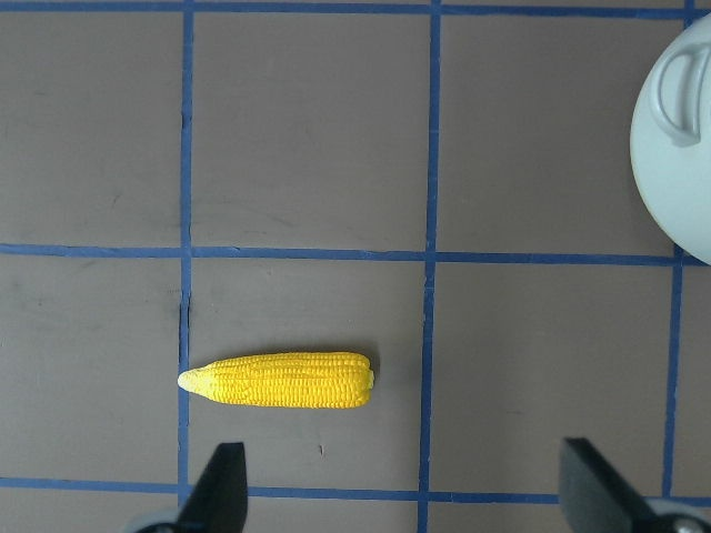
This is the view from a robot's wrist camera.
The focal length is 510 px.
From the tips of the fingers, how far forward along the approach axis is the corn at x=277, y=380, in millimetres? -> Approx. 298 mm.
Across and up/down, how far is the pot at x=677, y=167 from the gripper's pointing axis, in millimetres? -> You'd move 236 mm right and 111 mm up.
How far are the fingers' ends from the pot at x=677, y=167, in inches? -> Around 14.3 in, I'd say.
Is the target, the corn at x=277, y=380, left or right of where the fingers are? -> For the corn at x=277, y=380, it's left.
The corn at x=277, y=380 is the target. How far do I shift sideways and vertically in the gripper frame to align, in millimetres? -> It's 86 mm left and 76 mm down.
